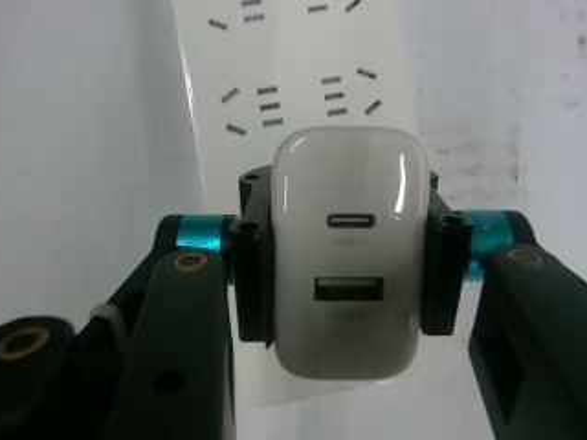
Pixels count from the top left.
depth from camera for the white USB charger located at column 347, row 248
86mm

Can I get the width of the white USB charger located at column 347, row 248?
32mm

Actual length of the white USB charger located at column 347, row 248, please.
58mm

